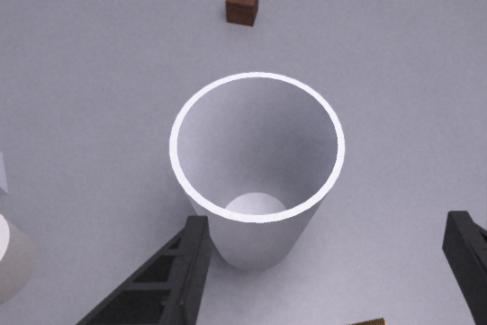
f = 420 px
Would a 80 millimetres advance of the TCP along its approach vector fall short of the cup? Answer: yes
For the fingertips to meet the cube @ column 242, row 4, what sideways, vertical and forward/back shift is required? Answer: 51 millimetres left, 12 millimetres up, 273 millimetres forward
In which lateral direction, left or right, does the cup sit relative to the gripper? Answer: left
